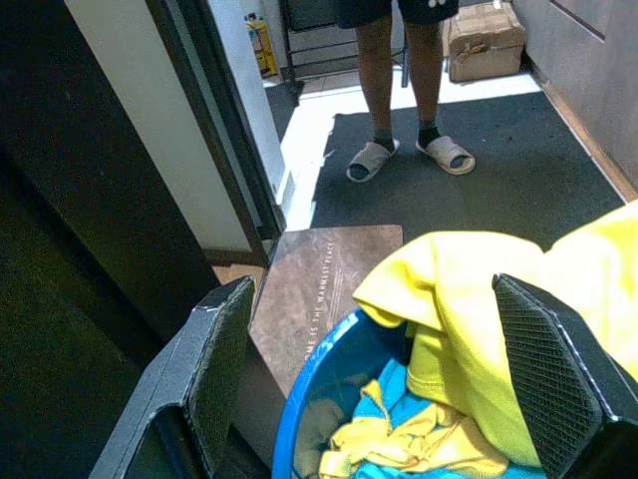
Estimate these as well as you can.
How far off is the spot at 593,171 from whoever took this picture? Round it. I'd estimate 47 in.
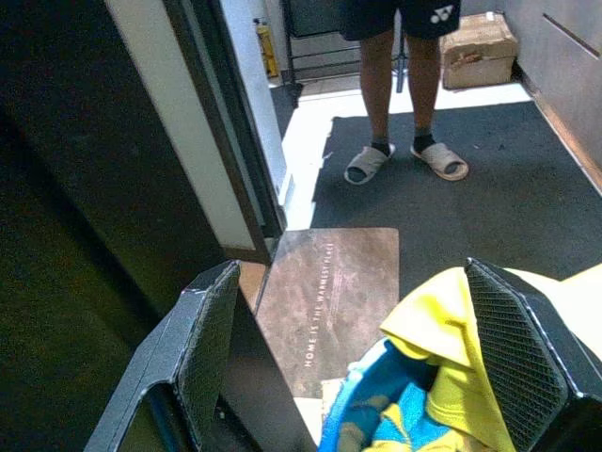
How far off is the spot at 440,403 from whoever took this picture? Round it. I'd estimate 14 in.
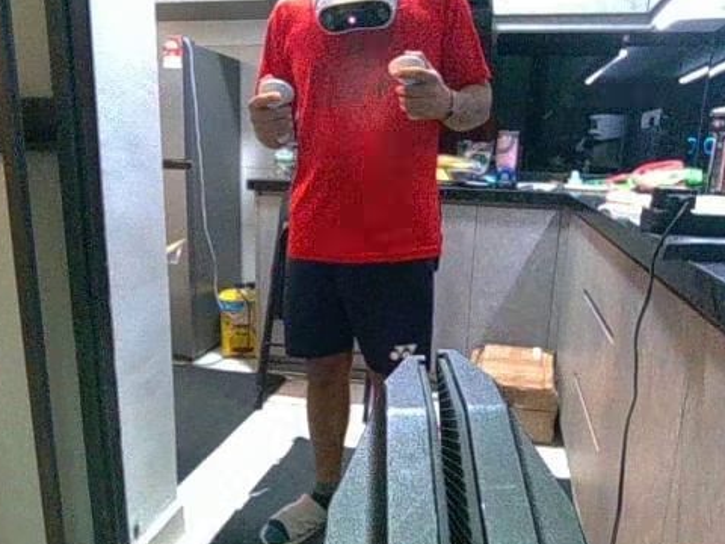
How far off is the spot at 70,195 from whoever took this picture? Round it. I'd estimate 41 in.
